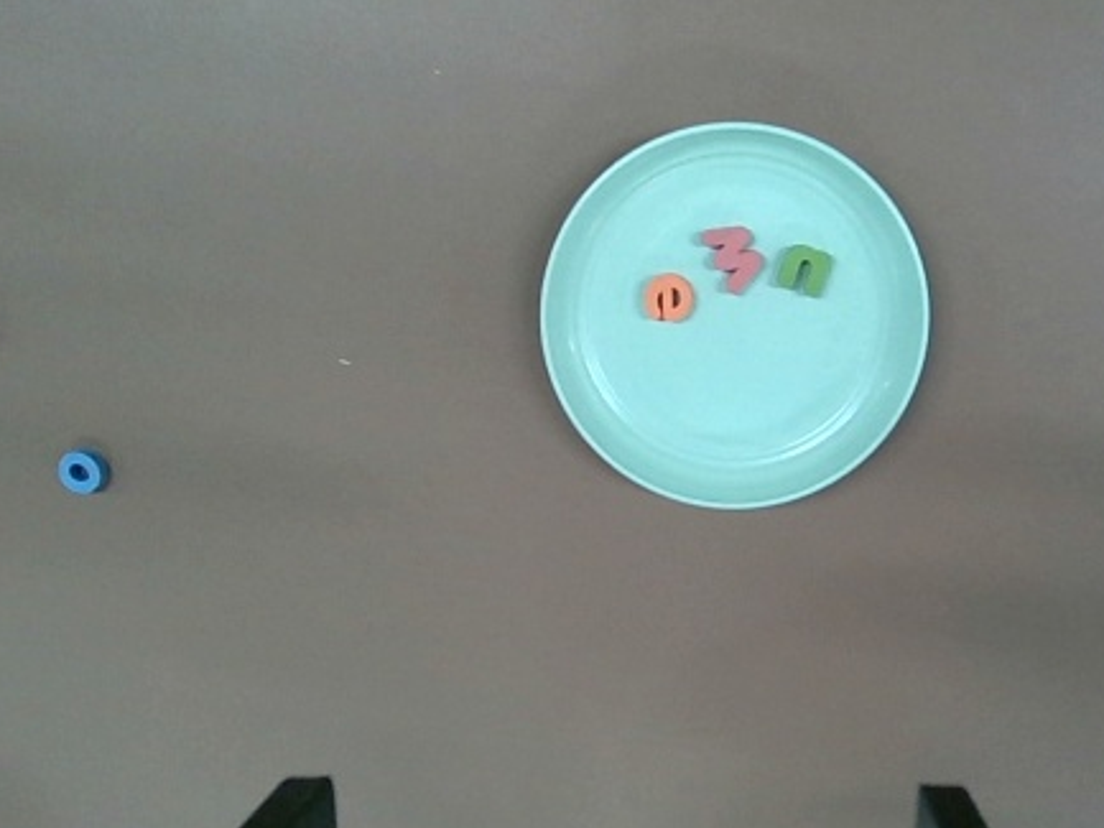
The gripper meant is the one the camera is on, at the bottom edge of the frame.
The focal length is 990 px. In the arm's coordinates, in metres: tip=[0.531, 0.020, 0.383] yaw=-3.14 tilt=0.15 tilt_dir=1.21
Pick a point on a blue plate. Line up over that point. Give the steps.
Blue plate: at (748, 403)
Where the gripper would land: (711, 376)
Gap right in the picture ≈ 0.020 m
Gap up in the picture ≈ -0.015 m
Picture right, in the arm's axes = (cos(yaw), sin(yaw)) = (cos(-3.14), sin(-3.14)) = (-1.000, -0.002)
Picture up, in the arm's axes = (-sin(yaw), cos(yaw)) = (0.002, -1.000)
Move = gap right × picture right + gap up × picture up = 0.020 × (-1.000, -0.002) + (-0.015) × (0.002, -1.000) = (-0.020, 0.015) m
Target = tip + move = (0.531, 0.020) + (-0.020, 0.015) = (0.511, 0.035) m
Distance to move = √((-0.020)² + 0.015²) = 0.025 m
Already lined up (within 0.02 m)? 0.025 ≥ 0.02, so no
